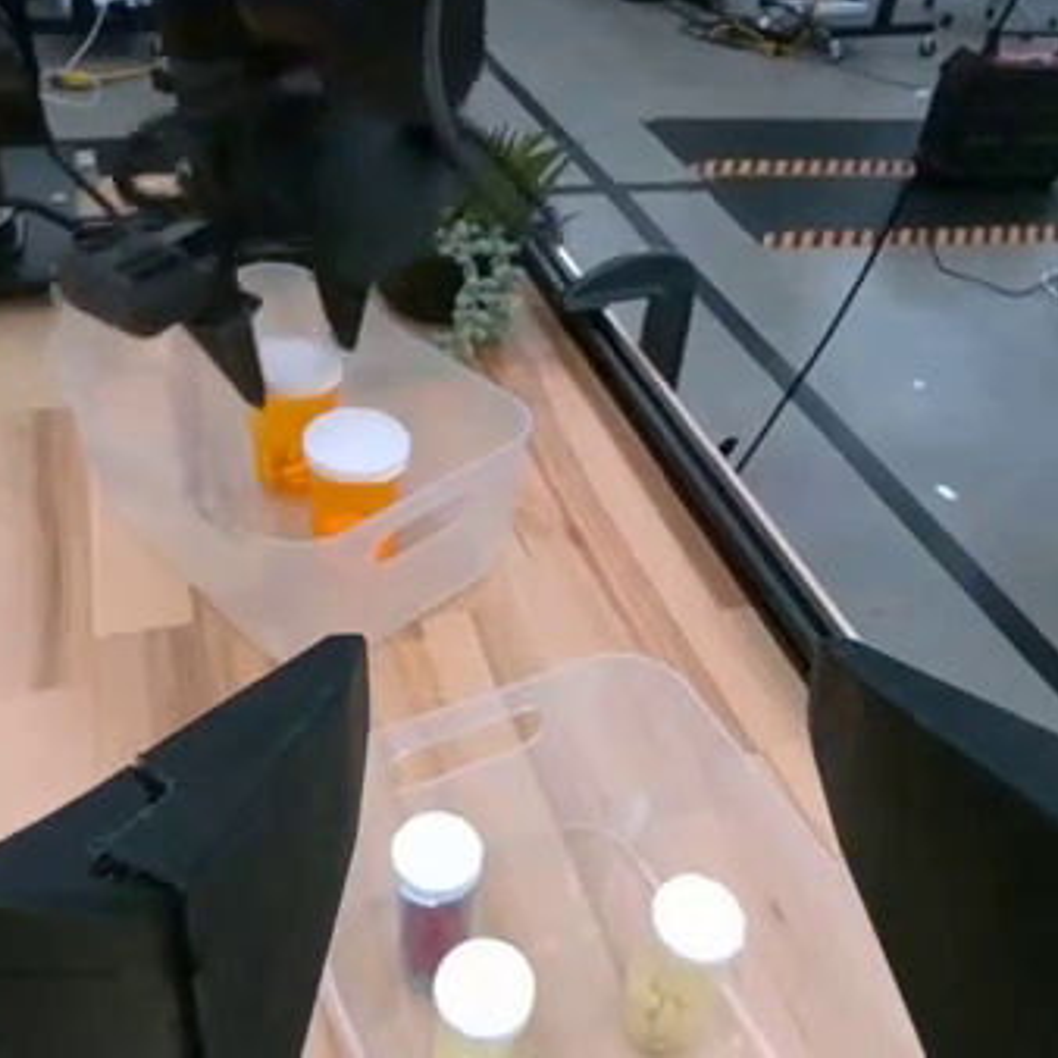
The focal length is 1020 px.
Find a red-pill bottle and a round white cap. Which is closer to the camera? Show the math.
Red-pill bottle: at (433, 849), depth ≈ 29.9 cm
Round white cap: at (483, 990), depth ≈ 27.0 cm
Depths: 27.0 < 29.9
Closer to the camera: round white cap
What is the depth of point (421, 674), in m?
0.435
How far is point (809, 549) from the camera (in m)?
1.827
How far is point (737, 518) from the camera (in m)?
0.513
